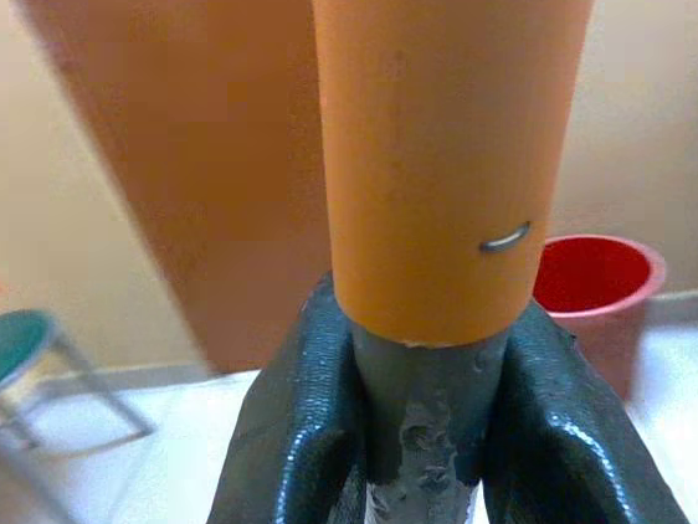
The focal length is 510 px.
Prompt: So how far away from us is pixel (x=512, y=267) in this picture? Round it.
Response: 6 cm

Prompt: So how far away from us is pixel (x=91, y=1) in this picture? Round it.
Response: 91 cm

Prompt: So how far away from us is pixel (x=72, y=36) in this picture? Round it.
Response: 95 cm

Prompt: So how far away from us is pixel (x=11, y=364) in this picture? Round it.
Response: 90 cm

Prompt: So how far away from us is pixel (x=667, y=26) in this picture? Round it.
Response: 86 cm

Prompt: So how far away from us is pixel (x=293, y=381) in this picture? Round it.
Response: 6 cm

